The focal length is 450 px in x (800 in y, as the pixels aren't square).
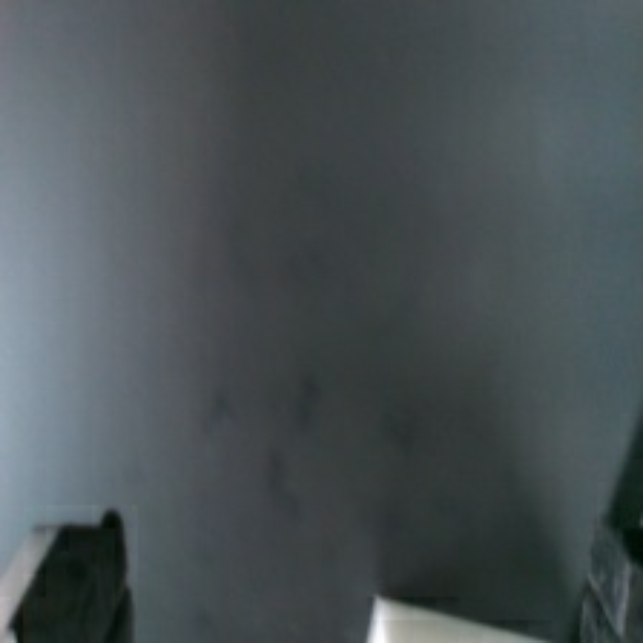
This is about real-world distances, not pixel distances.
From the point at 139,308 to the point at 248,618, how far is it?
10.0 centimetres

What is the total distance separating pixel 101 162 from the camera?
16.9 cm

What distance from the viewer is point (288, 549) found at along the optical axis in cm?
21.3

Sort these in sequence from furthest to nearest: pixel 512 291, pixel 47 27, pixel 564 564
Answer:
pixel 564 564 → pixel 512 291 → pixel 47 27

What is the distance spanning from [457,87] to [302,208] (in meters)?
0.063

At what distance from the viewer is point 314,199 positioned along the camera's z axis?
17.6 cm

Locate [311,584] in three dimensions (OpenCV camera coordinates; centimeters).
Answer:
(-0.7, 7.2, 21.8)

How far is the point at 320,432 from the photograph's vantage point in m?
0.199

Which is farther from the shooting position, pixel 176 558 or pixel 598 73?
pixel 176 558

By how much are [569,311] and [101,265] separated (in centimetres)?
19.1

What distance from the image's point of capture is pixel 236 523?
0.682ft

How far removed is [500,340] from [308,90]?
0.328 ft

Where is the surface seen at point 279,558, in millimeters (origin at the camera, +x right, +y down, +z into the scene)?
(-22, 64, 214)

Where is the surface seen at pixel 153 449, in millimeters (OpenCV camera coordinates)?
(-75, 32, 197)

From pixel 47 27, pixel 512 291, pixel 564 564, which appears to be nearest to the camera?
pixel 47 27

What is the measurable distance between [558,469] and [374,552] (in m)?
0.087

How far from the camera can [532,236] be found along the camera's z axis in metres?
0.183

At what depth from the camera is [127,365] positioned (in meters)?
0.188

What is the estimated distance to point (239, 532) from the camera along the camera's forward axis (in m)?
0.209

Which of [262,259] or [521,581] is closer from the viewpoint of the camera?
[262,259]

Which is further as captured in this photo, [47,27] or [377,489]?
[377,489]

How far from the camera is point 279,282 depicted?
18.3cm

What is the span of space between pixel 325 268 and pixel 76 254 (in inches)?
3.81
